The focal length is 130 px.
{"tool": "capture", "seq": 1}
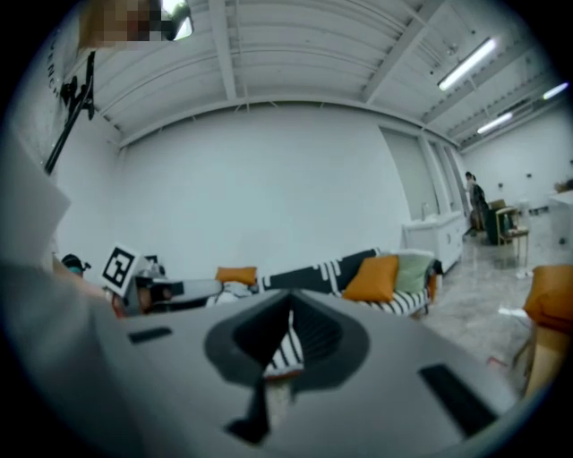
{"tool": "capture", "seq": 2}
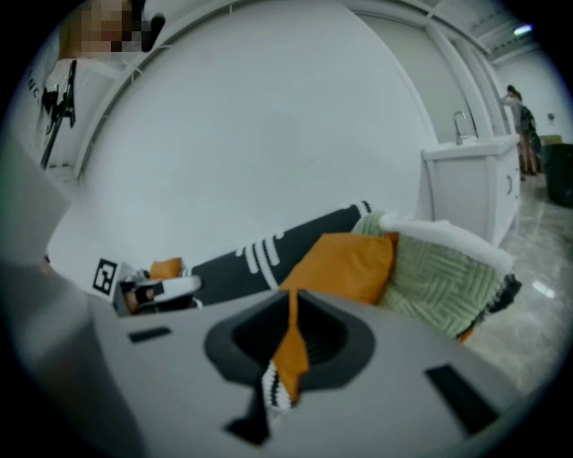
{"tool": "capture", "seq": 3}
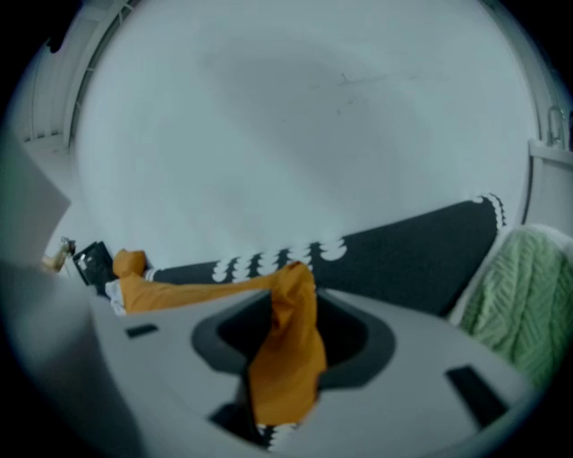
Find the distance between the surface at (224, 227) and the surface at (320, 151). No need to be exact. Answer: roughly 0.3m
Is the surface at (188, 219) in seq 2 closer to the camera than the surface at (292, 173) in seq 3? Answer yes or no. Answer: no
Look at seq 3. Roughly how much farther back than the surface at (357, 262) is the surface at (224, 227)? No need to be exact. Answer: roughly 0.1m
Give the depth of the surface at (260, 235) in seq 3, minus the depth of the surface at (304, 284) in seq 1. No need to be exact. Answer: -0.9m
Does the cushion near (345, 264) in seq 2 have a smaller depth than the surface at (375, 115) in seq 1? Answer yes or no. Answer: yes
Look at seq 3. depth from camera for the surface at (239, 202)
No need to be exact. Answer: roughly 0.3m
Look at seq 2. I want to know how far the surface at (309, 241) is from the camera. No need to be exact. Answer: roughly 0.7m
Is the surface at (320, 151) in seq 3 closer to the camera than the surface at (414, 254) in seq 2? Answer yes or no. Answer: yes
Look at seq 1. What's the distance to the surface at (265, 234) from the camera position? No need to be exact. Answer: roughly 1.3m
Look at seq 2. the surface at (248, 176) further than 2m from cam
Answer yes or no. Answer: no
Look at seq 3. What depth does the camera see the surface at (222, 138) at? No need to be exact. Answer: roughly 0.2m
